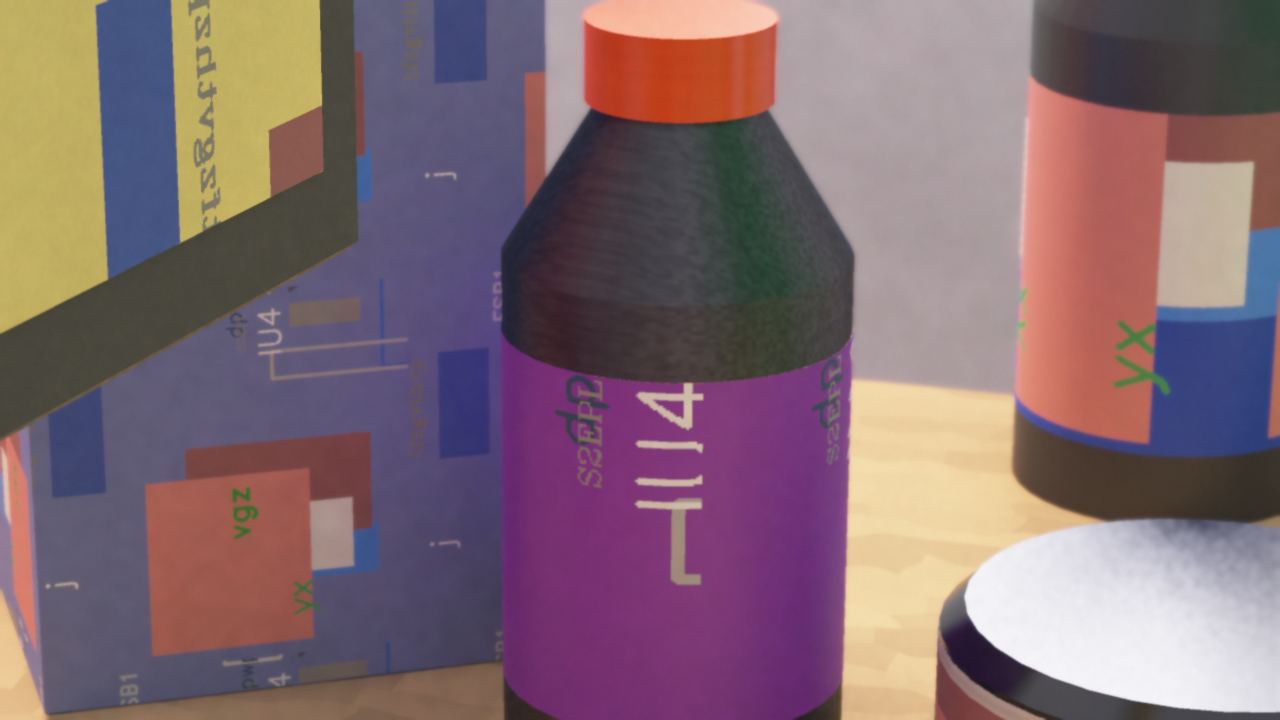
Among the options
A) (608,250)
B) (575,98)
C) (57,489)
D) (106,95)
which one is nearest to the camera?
(106,95)

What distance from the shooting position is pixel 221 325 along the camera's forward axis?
558 millimetres

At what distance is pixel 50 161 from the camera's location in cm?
33.8

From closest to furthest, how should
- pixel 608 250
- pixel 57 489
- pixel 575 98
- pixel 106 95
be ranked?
1. pixel 106 95
2. pixel 608 250
3. pixel 57 489
4. pixel 575 98

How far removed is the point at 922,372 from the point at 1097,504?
0.452m

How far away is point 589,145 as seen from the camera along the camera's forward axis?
51.9cm

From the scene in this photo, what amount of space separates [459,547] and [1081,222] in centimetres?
14.4

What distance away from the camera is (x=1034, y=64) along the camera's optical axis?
0.654 meters

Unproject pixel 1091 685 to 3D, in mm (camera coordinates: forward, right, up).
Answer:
(501, 67, -48)

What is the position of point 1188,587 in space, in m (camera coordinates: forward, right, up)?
(0.537, 0.087, -0.036)

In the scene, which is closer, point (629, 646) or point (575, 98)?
point (629, 646)

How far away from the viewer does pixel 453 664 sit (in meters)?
0.590

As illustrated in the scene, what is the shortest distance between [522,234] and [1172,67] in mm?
159

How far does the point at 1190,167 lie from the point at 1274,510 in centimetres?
7.5

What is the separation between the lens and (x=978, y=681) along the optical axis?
0.513 m

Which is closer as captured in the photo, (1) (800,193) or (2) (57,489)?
(1) (800,193)

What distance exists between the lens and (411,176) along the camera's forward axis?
560 millimetres

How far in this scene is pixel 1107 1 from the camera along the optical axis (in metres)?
0.634

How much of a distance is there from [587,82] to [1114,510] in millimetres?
186

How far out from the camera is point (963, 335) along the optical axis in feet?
3.621

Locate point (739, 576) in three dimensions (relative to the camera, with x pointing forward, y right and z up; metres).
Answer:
(0.523, 0.015, -0.034)

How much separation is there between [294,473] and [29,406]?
22.9 centimetres

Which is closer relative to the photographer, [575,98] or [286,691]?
[286,691]
